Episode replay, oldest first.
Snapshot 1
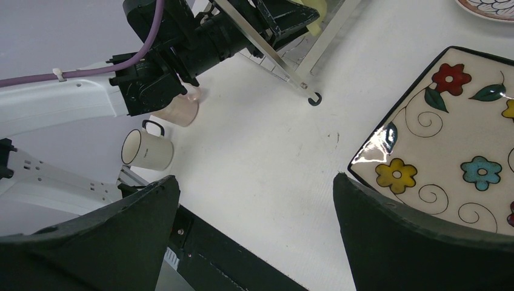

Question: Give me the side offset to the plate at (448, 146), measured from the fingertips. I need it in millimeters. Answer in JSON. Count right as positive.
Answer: {"right_mm": 236}

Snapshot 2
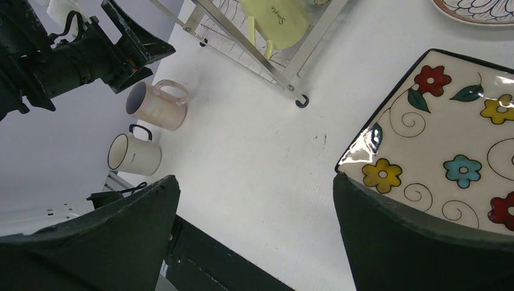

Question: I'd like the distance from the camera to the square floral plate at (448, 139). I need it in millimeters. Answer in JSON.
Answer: {"answer_mm": 317}

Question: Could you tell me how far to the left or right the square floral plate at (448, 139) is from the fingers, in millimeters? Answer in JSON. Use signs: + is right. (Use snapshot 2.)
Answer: {"right_mm": 235}

